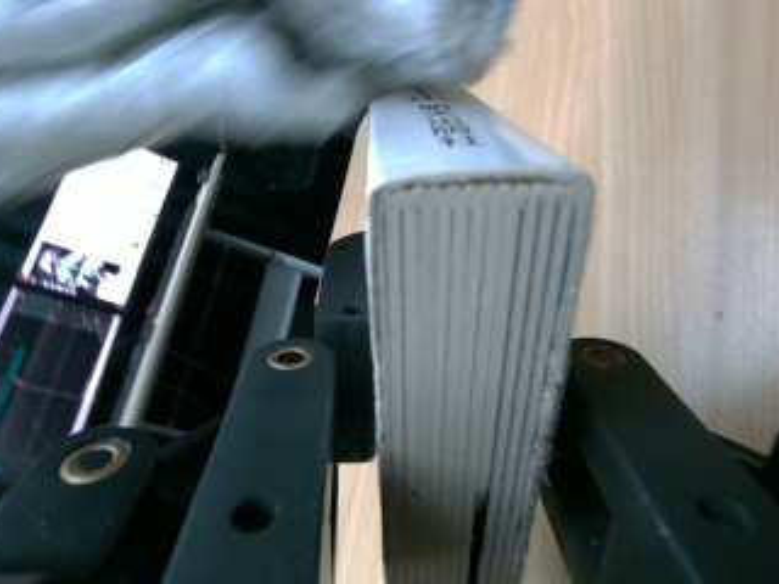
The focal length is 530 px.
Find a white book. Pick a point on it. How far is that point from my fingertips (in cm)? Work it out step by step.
Where the fingertips would meet: pixel (429, 301), depth: about 11.2 cm
White book: pixel (480, 200), depth: about 5.3 cm
Ahead = object depth - fingertip depth = 5.3 - 11.2 = -5.9 cm
Right of the fingertips: about 0.0 cm
Down from the fingertips: about -1.1 cm
Total distance = sqrt(ahead^2 + right^2 + down^2) = sqrt((-5.9)^2 + 0.0^2 + (-1.1)^2) = 6.0 cm
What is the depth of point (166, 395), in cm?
188.1
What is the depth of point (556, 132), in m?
0.297
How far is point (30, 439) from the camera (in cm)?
156.7
